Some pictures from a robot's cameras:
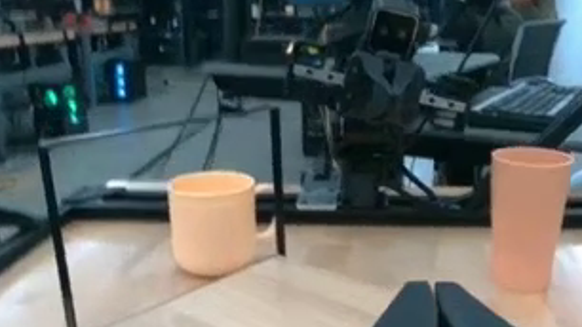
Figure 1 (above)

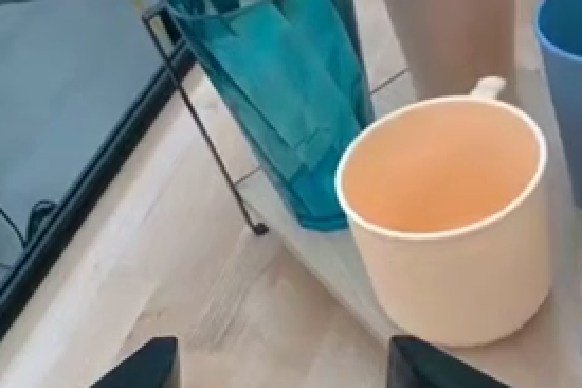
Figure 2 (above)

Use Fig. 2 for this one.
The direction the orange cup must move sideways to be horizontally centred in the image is left.
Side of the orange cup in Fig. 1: right.
